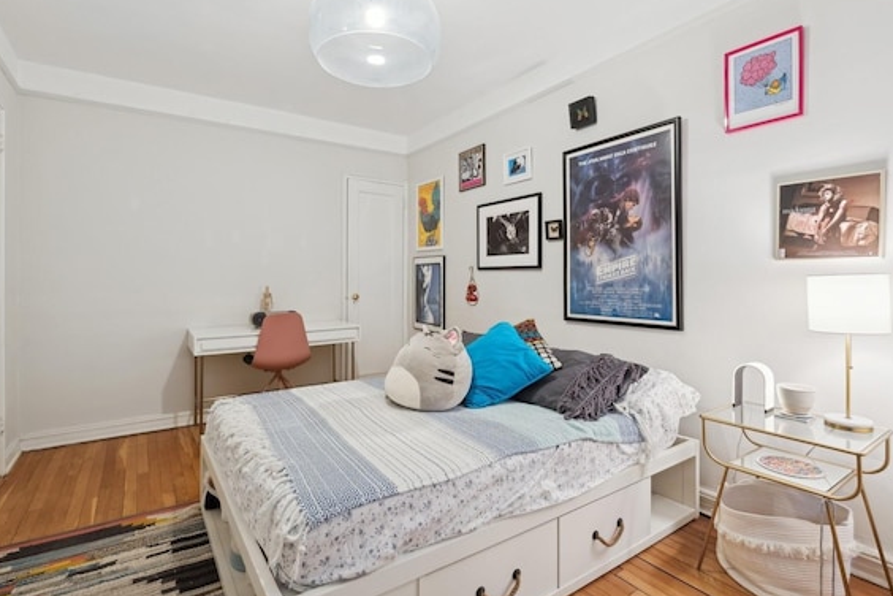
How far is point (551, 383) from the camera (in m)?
2.21
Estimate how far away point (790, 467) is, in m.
1.75
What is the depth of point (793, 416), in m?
1.80
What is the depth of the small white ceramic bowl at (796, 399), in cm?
179.2
